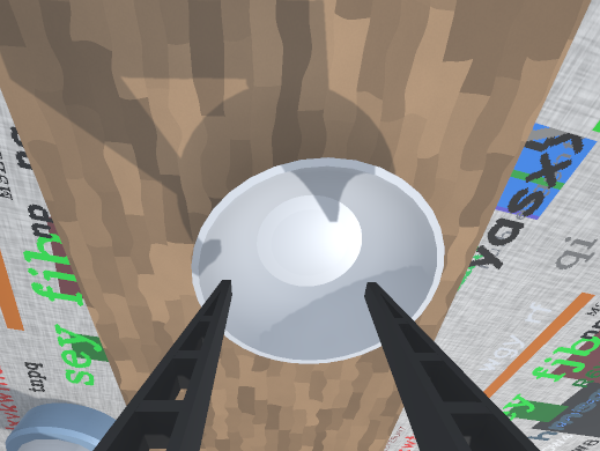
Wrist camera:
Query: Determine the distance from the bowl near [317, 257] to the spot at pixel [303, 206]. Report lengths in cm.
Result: Roughly 3.3cm.
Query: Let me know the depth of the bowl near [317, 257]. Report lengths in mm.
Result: Roughly 158mm.
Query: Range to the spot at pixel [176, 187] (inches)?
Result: Roughly 5.4in.
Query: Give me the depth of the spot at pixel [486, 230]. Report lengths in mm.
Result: Roughly 165mm.
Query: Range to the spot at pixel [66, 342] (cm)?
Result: Roughly 18.2cm.
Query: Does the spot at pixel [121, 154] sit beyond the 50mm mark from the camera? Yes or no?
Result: Yes.
